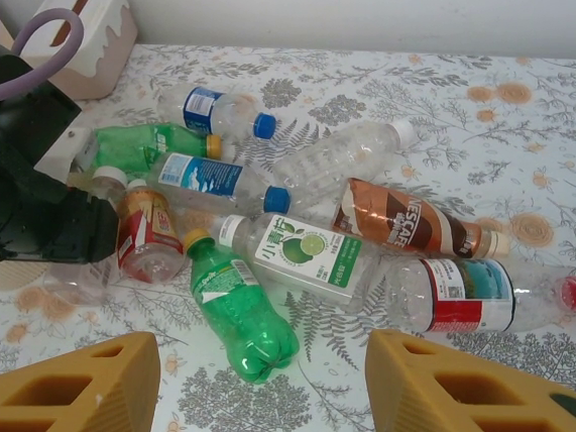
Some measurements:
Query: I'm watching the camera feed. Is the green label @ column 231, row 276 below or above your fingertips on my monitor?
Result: above
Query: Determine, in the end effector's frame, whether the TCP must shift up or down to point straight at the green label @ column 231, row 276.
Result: down
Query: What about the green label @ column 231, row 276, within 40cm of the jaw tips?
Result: yes
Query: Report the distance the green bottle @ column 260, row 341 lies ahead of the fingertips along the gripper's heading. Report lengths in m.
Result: 0.185
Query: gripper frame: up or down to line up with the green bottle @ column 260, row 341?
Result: down
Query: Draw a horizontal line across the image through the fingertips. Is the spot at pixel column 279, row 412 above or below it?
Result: below
